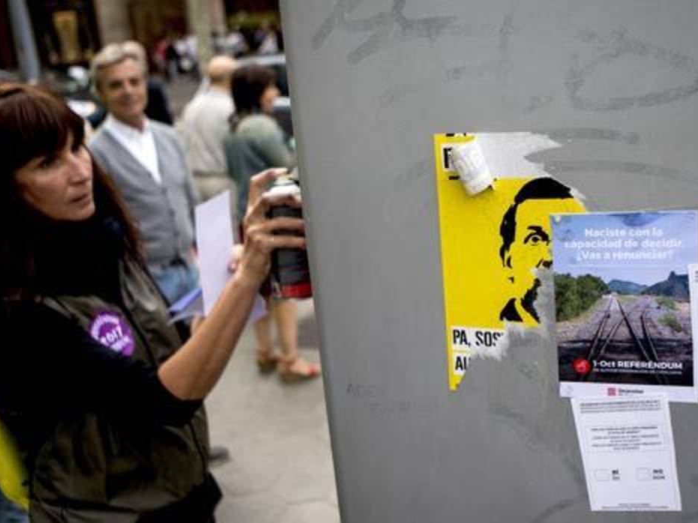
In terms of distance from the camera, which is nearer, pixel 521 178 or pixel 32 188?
pixel 521 178

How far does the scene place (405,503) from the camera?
105 centimetres

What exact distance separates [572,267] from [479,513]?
389 millimetres

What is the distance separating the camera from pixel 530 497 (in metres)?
0.99

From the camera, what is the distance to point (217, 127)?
16.0 feet

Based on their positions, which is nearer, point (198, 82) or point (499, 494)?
point (499, 494)

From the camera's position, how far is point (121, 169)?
3407 mm

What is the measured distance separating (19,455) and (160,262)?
1737 millimetres

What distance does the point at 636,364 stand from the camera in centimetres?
89

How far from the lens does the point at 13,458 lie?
5.83ft

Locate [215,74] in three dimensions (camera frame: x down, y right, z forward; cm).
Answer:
(-130, -93, 510)

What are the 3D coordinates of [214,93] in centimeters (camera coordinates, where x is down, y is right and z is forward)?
(-117, -94, 510)

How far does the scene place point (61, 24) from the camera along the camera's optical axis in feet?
83.1

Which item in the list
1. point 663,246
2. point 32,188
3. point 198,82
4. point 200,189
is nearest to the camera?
point 663,246

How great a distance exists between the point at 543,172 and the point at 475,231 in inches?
4.3

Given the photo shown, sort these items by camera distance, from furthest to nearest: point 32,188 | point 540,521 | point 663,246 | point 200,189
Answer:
point 200,189 > point 32,188 > point 540,521 > point 663,246

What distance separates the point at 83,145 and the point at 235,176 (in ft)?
9.00

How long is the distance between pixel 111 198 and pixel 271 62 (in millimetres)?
8329

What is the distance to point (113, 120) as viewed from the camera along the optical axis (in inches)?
141

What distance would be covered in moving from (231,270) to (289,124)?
525 centimetres

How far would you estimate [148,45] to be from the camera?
101 ft

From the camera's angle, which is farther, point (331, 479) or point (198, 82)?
point (198, 82)

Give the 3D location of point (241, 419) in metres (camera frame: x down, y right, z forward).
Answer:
(0.90, -0.61, 4.15)
